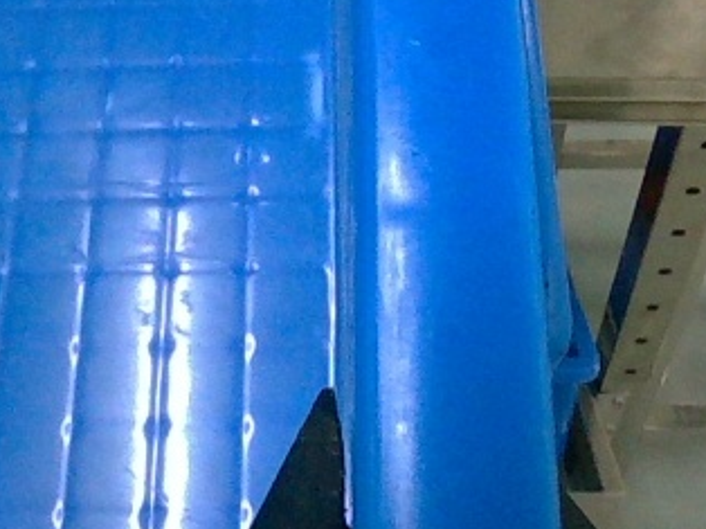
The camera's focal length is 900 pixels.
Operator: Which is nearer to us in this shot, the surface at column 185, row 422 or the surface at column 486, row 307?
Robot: Of the surface at column 185, row 422 and the surface at column 486, row 307, the camera is closer to the surface at column 486, row 307.
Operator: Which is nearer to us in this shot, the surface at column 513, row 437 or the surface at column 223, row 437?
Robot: Of the surface at column 513, row 437 and the surface at column 223, row 437, the camera is closer to the surface at column 513, row 437.
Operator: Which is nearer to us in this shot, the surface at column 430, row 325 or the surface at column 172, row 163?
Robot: Of the surface at column 430, row 325 and the surface at column 172, row 163, the camera is closer to the surface at column 430, row 325.
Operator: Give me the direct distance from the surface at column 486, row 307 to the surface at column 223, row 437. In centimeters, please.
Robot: Measured point to point, the surface at column 486, row 307 and the surface at column 223, row 437 are 16.3 centimeters apart.
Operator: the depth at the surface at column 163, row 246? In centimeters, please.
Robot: The distance from the camera to the surface at column 163, row 246 is 24.4 centimeters.
